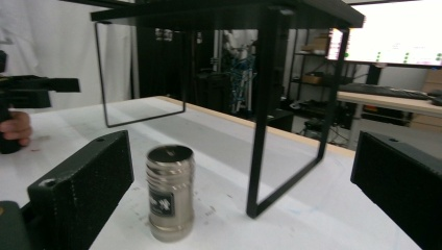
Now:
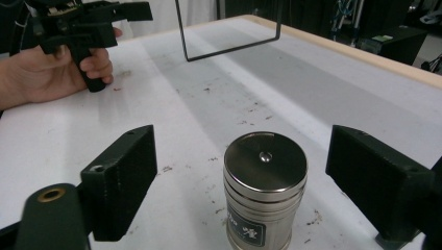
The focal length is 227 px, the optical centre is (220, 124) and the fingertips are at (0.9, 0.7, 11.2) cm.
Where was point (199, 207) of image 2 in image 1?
[126, 219]
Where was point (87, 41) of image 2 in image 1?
[23, 102]
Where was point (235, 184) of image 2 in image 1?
[153, 166]
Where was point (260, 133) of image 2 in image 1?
[168, 145]
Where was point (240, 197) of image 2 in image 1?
[157, 173]
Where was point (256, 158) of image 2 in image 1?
[166, 154]
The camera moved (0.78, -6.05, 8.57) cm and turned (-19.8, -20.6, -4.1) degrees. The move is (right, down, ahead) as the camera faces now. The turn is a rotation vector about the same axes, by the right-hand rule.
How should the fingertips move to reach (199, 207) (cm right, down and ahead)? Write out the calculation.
Same point in image 1: (126, 219)
Lens distortion: small
Without the rotation = (126, 219) rotated by (19.8, 20.6, 4.1) degrees = (213, 128)
Parallax in y = 128 − 207 = -79 px
Pixels from centre = 128 − 124 = 4 px
Depth = (focal length × move down − pixels from centre × move ahead) ÷ parallax = (227 × (-6.05) − 4 × 8.57) ÷ (-79) = (-1373.35 − 34.28) ÷ (-79) = -1407.63 ÷ (-79) = 17.8 cm
Right of the camera = (x − centre x) × depth ÷ focal length = (199 − 220) × 17.8 ÷ 227 = -1.6 cm
Down from the camera = (y − centre y) × depth ÷ focal length = (207 − 124) × 17.8 ÷ 227 = 6.5 cm
From the fingertips = (right, down, depth) − fingertips = (-1.6, 6.5, 17.8) − (0.9, 0.7, 11.2) = (-2.5, 5.8, 6.6) cm
Between the fingers? no
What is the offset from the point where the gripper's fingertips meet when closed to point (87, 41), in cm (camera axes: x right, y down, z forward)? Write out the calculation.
Same point in image 1: (23, 102)
Lens distortion: small
Without the rotation = (23, 102) rotated by (19.8, 20.6, 4.1) degrees = (129, 19)
Parallax in x = 129 − 87 = 42 px
Pixels from centre = 129 − 220 = -91 px
Depth = (focal length × move right − pixels from centre × move ahead) ÷ parallax = (227 × 0.78 − (-91) × 8.57) ÷ 42 = (177.06 − (-779.87)) ÷ 42 = 956.93 ÷ 42 = 22.8 cm
Right of the camera ≈ -13.6 cm
Down from the camera ≈ -8.5 cm
From the fingertips = (right, down, depth) − fingertips = (-13.6, -8.5, 22.8) − (0.9, 0.7, 11.2) = (-14.5, -9.2, 11.6) cm
Between the fingers? no
